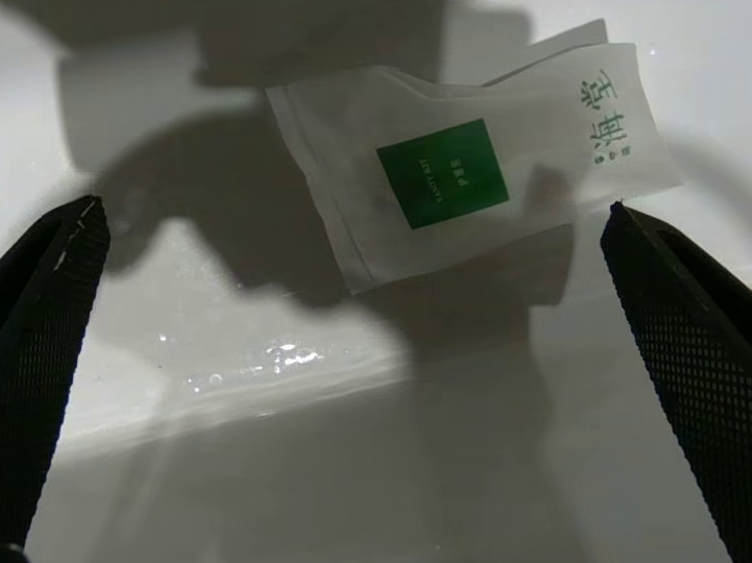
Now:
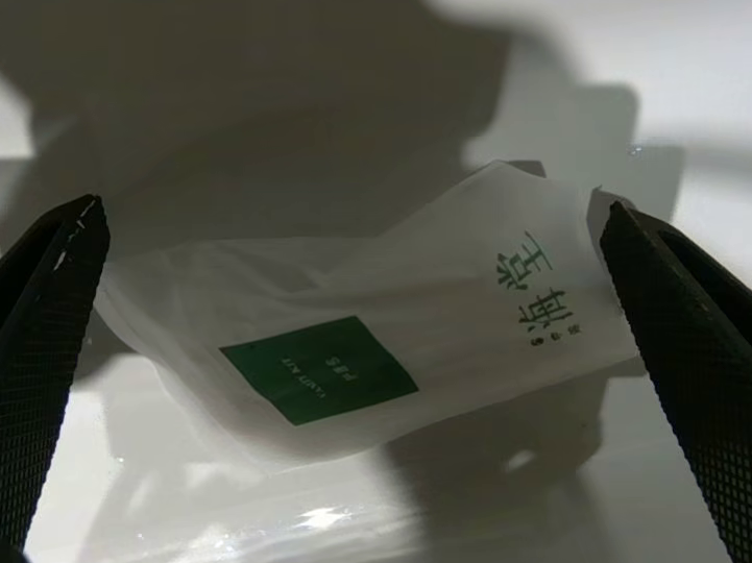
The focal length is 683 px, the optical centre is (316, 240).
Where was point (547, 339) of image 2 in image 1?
[606, 158]
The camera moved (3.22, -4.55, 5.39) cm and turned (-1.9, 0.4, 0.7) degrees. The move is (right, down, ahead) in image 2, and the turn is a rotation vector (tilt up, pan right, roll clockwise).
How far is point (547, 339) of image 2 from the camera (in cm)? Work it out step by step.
Match in image 1: (606, 158)
Lens distortion: small
Without the rotation = (606, 158) rotated by (1.9, -0.4, -0.7) degrees = (601, 132)
Parallax in y = 132 - 339 = -207 px
Pixels from centre = 132 - 240 = -108 px
Depth = (focal length * move down - pixels from centre * move ahead) / parallax = (683 * (-4.55) - (-108) * 5.39) / (-207) = (-3107.65 - (-582.12)) / (-207) = -2525.53 / (-207) = 12.2 cm
